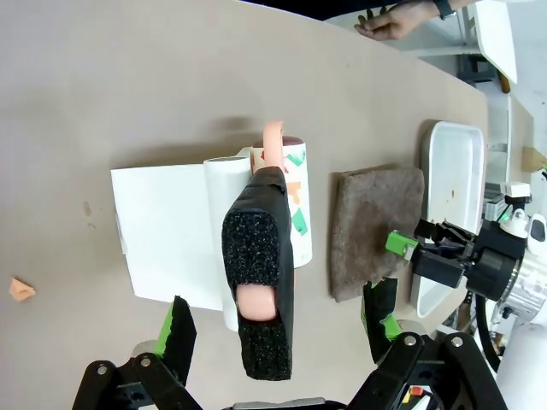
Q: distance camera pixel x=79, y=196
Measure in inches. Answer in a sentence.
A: The estimated depth of pixel x=79, y=196 from the camera is 7.5 inches.
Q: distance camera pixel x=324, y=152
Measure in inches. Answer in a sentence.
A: The estimated depth of pixel x=324, y=152 from the camera is 12.9 inches.
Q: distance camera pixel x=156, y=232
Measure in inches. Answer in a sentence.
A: The estimated depth of pixel x=156, y=232 from the camera is 8.0 inches.
